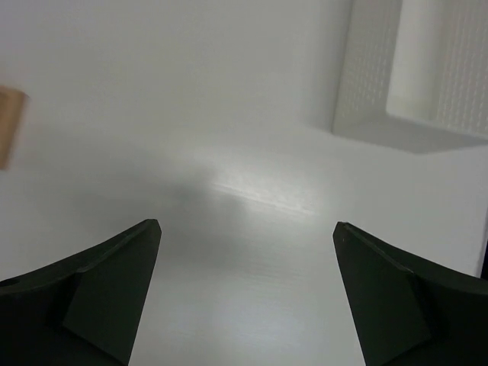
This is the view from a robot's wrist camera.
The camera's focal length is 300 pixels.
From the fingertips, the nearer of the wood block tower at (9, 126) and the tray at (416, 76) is the wood block tower.
